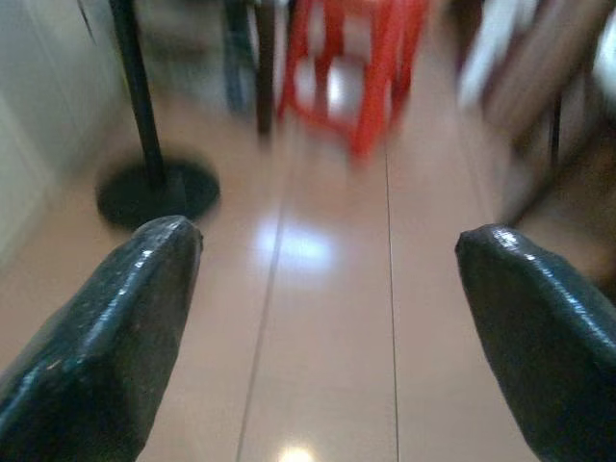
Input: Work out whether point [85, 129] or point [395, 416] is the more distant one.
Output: Point [85, 129].
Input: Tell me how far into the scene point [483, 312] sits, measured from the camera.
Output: About 9.0 cm.
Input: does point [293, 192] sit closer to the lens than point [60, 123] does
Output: No.
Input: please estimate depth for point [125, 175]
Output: About 99.4 cm.
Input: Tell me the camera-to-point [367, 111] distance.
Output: About 108.3 cm.
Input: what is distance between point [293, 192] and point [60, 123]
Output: About 56.5 cm.
